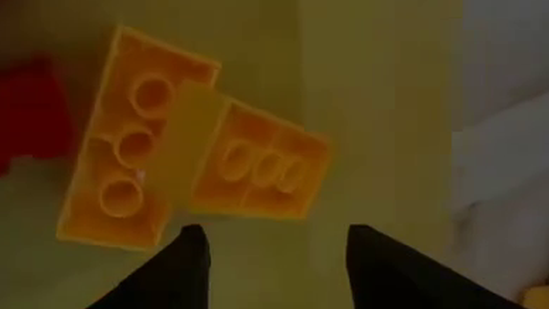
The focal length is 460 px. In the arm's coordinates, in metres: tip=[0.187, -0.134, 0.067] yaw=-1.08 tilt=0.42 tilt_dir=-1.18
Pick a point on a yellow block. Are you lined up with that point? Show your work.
Yellow block: pixel (238, 165)
Where the gripper would land: (229, 191)
Error right in the picture ≈ 0.003 m
Error up in the picture ≈ 0.008 m
Picture right, in the arm's axes = (cos(yaw), sin(yaw)) = (cos(-1.08), sin(-1.08)) = (0.471, -0.882)
Picture up, in the arm's axes = (-sin(yaw), cos(yaw)) = (0.882, 0.471)
Move = error right · picture right + error up · picture up = 0.003 · (0.471, -0.882) + 0.008 · (0.882, 0.471) = (0.008, 0.001) m
New position = tip + move = (0.187, -0.134) + (0.008, 0.001) = (0.195, -0.133) m
Length of the move = √(0.008² + 0.001²) = 0.008 m
Lined up (within 0.02 m)? 0.008 < 0.02, so yes
